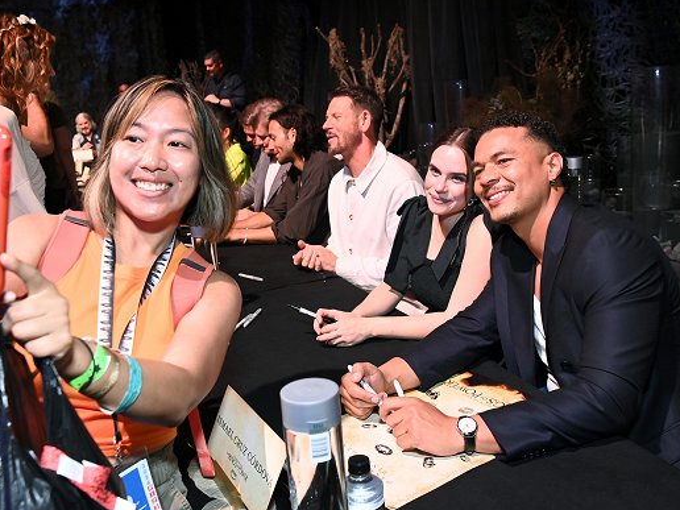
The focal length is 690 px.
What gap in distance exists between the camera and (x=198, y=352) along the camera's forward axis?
41.5 inches

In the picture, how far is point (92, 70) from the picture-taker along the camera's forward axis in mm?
10235

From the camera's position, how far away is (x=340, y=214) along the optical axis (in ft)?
10.2

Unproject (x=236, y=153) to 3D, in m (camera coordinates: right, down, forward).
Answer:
(-0.72, -0.71, 4.82)

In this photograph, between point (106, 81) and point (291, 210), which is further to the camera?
point (106, 81)

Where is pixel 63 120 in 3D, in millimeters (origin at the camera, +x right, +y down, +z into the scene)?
(-1134, -552, 2808)

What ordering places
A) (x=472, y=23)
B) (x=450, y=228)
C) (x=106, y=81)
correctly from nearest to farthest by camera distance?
1. (x=450, y=228)
2. (x=472, y=23)
3. (x=106, y=81)

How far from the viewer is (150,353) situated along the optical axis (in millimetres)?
1098

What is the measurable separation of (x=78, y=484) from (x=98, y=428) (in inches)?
15.5

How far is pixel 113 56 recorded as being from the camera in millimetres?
10300

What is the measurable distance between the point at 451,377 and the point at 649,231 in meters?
2.21

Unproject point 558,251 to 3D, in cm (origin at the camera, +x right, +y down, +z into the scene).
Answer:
(46, -1, 149)

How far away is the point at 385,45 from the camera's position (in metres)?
6.50

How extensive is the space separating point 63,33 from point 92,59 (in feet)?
1.72

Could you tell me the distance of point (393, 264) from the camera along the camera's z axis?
230 cm

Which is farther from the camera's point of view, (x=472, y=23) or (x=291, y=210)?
(x=472, y=23)

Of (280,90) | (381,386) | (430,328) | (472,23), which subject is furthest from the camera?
(280,90)

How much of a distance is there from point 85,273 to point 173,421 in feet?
1.10

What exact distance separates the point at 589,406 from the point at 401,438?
338 mm

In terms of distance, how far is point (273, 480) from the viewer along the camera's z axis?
1001mm

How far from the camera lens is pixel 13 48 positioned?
6.90ft

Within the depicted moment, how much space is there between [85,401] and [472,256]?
1207 millimetres

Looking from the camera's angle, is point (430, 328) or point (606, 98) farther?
point (606, 98)
